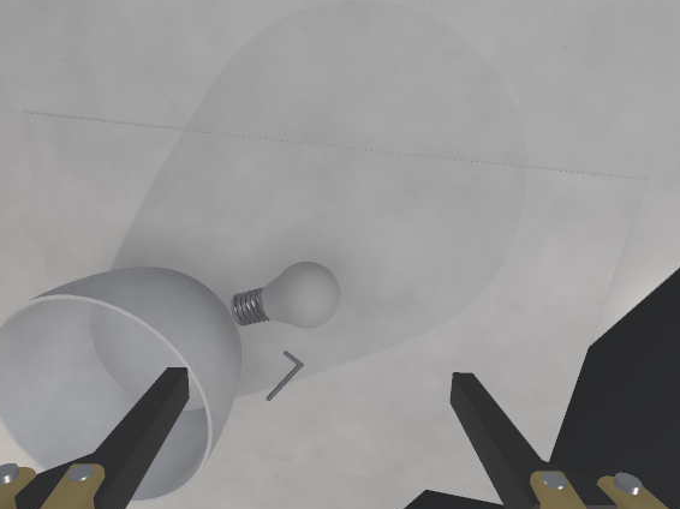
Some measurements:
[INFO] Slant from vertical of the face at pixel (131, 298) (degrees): 2
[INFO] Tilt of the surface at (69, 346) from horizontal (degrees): 77
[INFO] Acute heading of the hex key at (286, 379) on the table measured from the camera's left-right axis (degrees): 51
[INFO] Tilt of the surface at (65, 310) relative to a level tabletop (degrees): 79
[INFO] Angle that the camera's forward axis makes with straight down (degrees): 19
